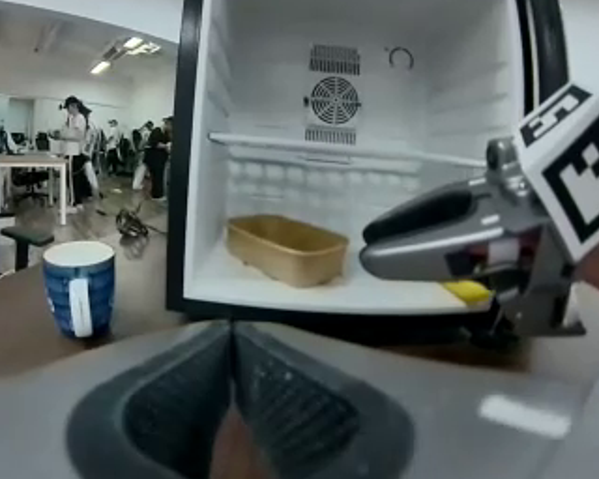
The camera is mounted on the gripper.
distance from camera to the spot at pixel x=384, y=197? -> 51.5 centimeters
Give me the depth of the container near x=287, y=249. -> 32.7 centimeters
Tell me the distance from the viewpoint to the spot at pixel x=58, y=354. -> 21.5 centimeters
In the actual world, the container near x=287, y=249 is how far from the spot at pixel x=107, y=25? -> 301.1 centimeters
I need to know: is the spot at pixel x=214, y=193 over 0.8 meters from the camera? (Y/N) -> N
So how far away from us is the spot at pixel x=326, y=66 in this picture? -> 43.5 centimeters
